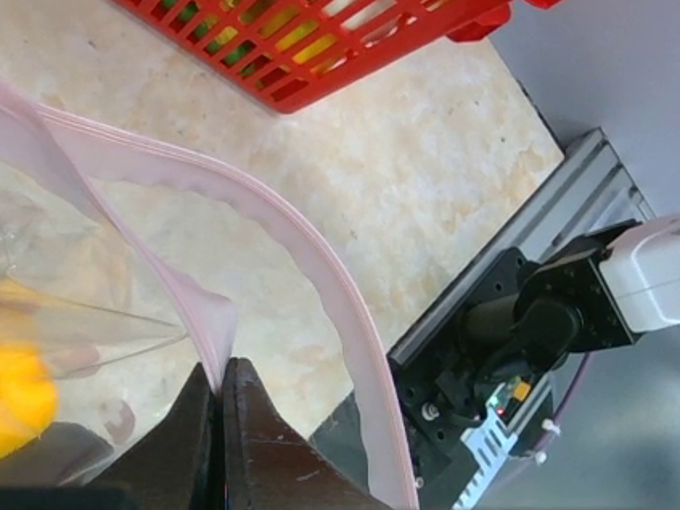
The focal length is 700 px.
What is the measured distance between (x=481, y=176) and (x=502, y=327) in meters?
0.176

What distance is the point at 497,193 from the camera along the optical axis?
66.6cm

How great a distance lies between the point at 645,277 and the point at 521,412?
0.197 meters

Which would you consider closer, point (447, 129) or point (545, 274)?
point (545, 274)

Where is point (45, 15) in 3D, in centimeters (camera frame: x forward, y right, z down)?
(43.8, -19.3, -15.9)

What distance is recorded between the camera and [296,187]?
1.727ft

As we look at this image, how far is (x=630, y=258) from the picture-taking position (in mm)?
450

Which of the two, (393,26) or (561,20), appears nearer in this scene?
(393,26)

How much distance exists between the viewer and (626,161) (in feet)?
2.592

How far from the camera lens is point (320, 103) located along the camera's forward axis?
56.4 centimetres

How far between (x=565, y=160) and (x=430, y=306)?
26.6cm

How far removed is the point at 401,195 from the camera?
59.1cm

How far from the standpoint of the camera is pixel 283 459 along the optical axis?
0.092 meters

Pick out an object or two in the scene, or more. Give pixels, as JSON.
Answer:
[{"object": "pink zipper", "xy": [304, 261]}]

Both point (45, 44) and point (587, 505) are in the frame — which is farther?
point (587, 505)

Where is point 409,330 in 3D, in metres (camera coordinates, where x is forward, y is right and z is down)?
(0.560, 0.052, 0.060)

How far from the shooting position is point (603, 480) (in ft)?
2.113

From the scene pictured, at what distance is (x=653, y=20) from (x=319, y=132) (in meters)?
0.350
